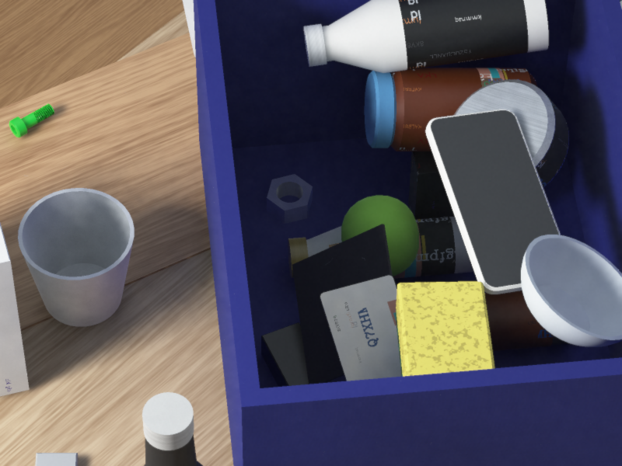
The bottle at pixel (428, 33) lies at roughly 1.81 m from the camera.
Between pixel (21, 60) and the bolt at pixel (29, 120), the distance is 1.14 m.
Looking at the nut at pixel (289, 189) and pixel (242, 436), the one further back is the nut at pixel (289, 189).
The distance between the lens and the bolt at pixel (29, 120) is 1.98 m.
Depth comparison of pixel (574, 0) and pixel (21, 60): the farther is pixel (21, 60).
